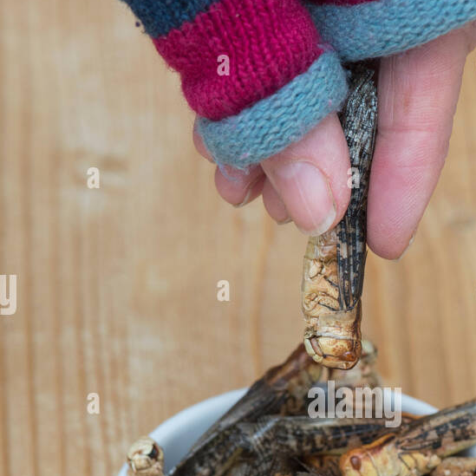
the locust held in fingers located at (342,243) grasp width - 1.1cm
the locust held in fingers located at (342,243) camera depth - 41.9cm
